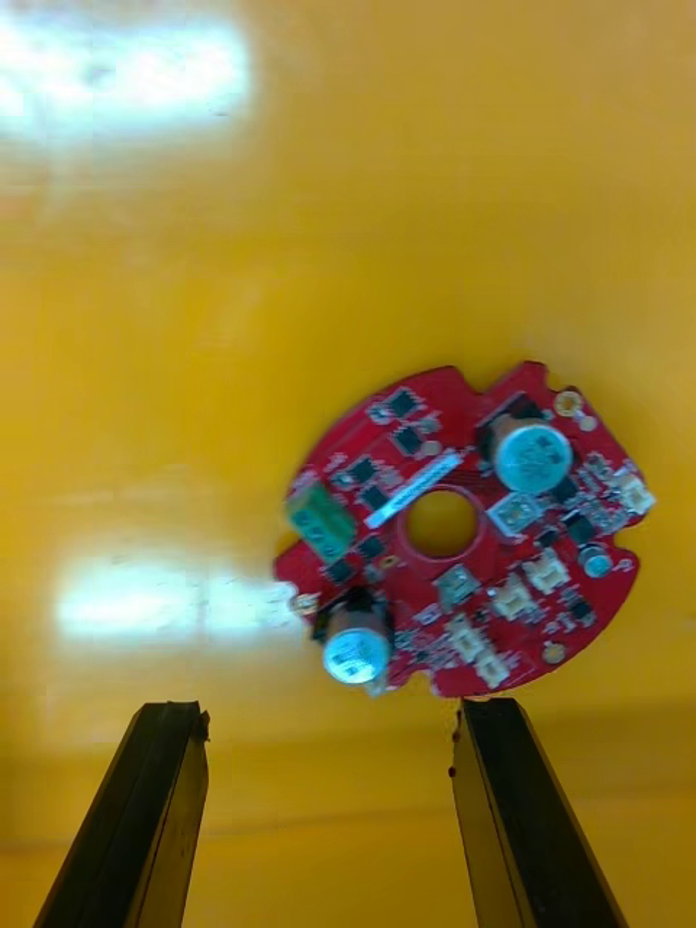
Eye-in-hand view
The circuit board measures 7.3 cm across.
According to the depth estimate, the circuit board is 15.2 cm from the camera.
